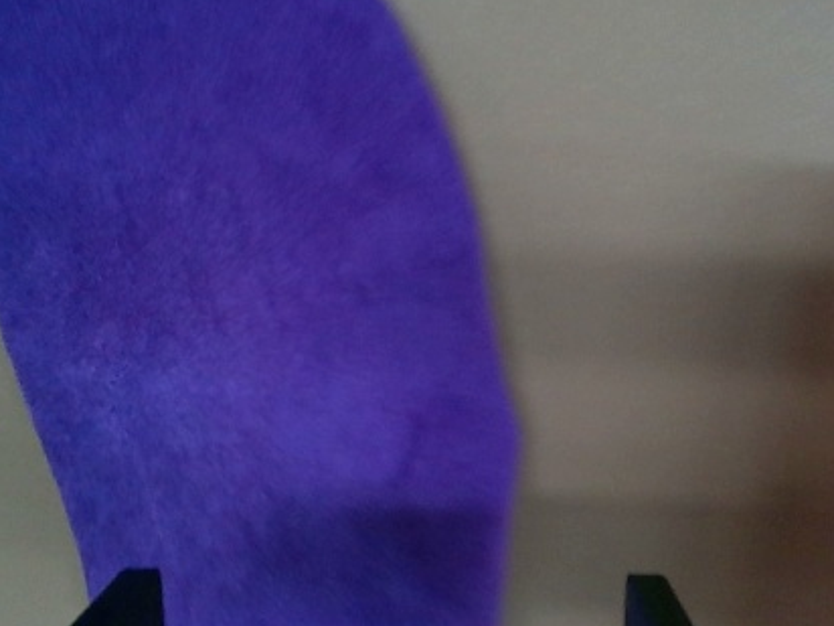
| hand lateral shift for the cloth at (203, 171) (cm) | 6 to the left |
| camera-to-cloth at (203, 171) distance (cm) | 21 |
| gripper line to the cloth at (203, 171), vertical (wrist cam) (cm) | 9 up |
